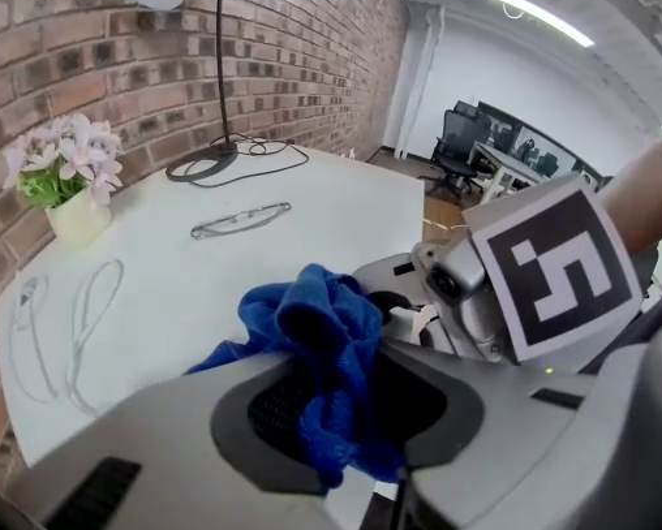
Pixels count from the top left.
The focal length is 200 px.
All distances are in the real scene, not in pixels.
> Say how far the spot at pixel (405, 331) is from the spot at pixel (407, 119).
Between the spot at pixel (405, 331) and the spot at pixel (407, 119), the distance is 348.4 cm.
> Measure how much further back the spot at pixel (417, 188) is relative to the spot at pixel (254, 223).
Along the depth axis, the spot at pixel (417, 188) lies beyond the spot at pixel (254, 223) by 15.9 cm.
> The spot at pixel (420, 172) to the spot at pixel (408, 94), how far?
Straight-line distance, the spot at pixel (420, 172) to the spot at pixel (408, 94): 130.5 cm.
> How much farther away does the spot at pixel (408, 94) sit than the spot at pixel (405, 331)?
The spot at pixel (408, 94) sits deeper in the scene than the spot at pixel (405, 331), by 204.7 cm.
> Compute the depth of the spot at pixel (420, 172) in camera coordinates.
The image puts the spot at pixel (420, 172) at a depth of 259.0 cm.
